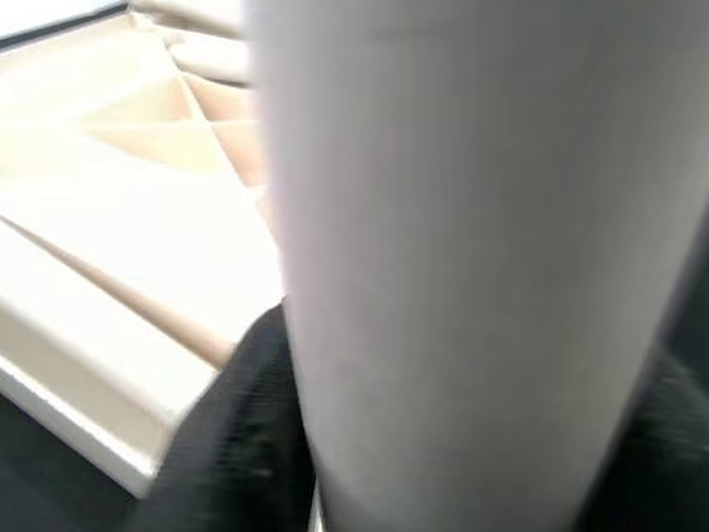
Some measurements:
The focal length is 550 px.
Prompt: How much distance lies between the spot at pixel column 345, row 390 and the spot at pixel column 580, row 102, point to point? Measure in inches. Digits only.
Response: 1.3

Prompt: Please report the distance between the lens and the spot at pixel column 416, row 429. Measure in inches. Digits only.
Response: 2.1

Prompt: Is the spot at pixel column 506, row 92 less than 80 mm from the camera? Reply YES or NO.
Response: YES

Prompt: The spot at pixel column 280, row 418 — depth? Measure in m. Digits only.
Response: 0.064

